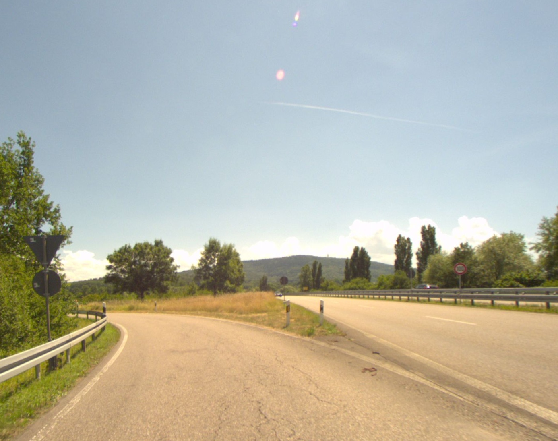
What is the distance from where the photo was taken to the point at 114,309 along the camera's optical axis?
40.3 metres

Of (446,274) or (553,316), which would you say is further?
(446,274)

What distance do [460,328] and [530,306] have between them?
9.69 metres

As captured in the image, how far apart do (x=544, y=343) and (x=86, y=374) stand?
10771 mm

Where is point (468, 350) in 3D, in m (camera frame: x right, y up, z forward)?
(4.30, -3.05, 8.96)

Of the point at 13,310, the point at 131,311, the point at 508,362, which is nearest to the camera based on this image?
the point at 508,362

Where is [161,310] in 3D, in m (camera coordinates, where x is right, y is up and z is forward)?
(-11.41, -8.39, 32.98)

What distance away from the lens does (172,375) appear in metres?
6.78

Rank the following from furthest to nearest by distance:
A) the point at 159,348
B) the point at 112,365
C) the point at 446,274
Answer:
the point at 446,274, the point at 159,348, the point at 112,365

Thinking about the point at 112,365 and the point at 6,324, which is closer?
the point at 112,365

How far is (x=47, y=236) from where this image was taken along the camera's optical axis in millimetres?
16536

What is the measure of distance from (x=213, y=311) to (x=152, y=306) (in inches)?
493

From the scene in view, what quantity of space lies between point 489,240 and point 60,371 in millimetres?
71409

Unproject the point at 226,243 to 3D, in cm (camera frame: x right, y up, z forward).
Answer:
(-697, -278, 4637)

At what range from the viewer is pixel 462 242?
70583mm

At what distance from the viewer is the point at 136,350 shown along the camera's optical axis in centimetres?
1014

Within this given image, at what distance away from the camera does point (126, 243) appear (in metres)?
52.5

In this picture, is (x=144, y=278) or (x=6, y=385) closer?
(x=6, y=385)

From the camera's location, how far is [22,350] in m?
8.88

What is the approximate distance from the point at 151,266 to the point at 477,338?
47.9 metres

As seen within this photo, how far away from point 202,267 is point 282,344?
116 feet

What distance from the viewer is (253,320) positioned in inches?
701

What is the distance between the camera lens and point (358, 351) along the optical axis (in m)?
8.92
